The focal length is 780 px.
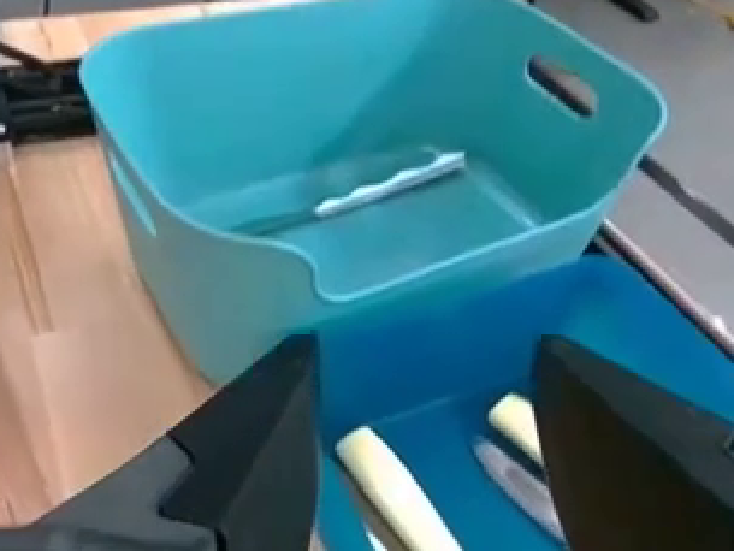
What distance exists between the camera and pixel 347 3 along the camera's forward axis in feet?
1.49

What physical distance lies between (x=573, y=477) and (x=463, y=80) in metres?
0.45

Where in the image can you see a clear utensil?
(386, 188)

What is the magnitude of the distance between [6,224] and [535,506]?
329mm

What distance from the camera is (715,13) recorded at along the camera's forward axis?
3.09m

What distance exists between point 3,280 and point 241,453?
1.294 ft

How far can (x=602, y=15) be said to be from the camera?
115.38 inches

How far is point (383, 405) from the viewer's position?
379 mm

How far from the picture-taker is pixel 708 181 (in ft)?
7.13

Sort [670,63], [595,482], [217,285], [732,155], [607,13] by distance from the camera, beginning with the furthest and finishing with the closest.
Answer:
[607,13], [670,63], [732,155], [217,285], [595,482]

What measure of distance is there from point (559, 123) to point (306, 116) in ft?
0.51

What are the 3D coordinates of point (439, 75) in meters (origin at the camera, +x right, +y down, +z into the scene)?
(0.048, -0.133, 0.512)

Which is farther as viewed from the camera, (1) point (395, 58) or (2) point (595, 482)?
(1) point (395, 58)

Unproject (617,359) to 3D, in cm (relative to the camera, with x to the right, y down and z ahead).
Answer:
(12.8, 4.2, 40.1)

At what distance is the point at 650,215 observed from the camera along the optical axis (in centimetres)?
202.3

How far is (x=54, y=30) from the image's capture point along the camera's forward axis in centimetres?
62.1

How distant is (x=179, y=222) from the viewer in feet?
0.97
